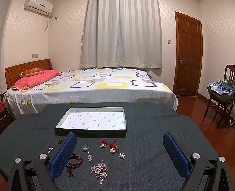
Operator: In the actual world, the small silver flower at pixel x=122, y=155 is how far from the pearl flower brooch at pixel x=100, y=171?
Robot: 0.09 m
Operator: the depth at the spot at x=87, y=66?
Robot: 2.09 m
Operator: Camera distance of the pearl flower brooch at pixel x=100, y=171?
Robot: 0.26 m
